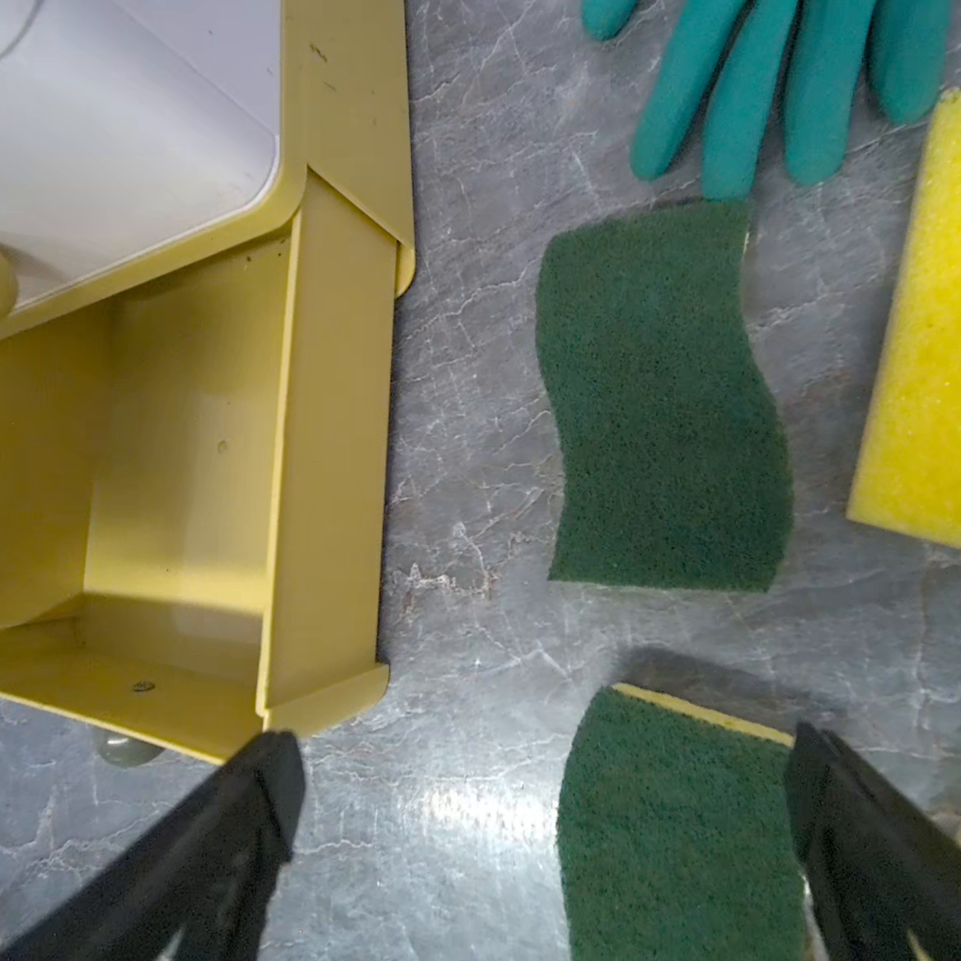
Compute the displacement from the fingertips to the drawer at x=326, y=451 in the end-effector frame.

Left: 2.9 inches; up: 0.1 inches; forward: 4.4 inches

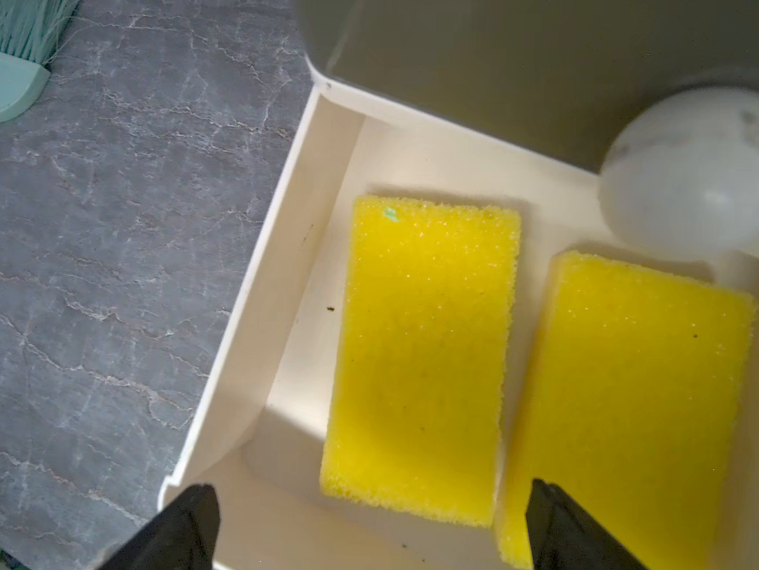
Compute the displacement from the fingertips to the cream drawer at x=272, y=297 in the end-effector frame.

Left: 1.5 inches; up: 1.0 inches; forward: 2.5 inches

